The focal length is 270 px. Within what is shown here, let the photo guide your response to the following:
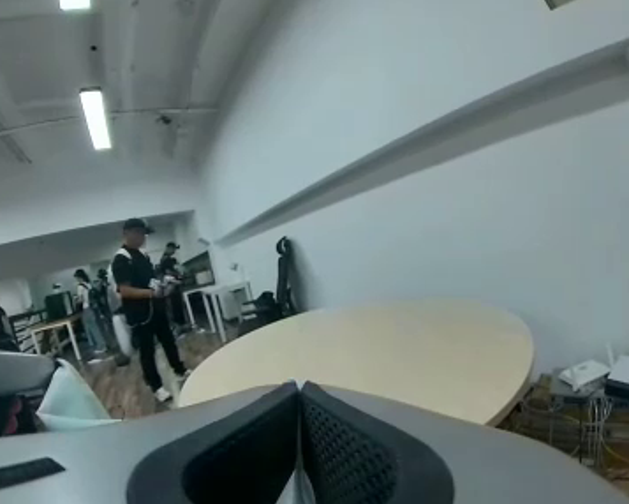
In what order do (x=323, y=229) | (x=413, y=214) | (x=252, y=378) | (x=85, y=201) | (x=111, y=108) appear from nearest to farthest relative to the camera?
(x=252, y=378) → (x=413, y=214) → (x=323, y=229) → (x=111, y=108) → (x=85, y=201)

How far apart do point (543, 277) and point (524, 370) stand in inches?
30.69

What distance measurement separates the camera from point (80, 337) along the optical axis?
403.7cm

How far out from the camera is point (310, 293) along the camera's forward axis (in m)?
2.378

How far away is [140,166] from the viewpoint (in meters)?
3.616

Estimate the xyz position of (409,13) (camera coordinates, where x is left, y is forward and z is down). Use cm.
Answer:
(-44.7, 95.7, -110.6)

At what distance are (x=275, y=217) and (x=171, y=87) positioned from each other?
2025 mm

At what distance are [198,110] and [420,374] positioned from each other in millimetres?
3432

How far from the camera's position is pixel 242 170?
268.2 centimetres

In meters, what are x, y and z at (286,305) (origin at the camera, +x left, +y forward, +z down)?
(0.246, 2.304, 0.472)

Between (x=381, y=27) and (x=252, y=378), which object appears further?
(x=381, y=27)

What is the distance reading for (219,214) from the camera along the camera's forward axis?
3533 millimetres

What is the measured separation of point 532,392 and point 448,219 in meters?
0.877

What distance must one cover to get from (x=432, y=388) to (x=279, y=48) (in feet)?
7.579

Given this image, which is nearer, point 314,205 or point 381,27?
point 381,27

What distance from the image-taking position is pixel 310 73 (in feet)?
5.150

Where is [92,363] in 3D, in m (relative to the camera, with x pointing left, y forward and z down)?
(3.284, 3.099, 1.672)

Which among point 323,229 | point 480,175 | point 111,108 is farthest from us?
point 111,108

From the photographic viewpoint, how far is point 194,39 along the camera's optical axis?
2010 millimetres

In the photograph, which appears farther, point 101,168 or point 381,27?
point 101,168

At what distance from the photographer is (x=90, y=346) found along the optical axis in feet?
13.005

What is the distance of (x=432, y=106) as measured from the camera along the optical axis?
1.023 metres

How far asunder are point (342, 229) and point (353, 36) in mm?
1225
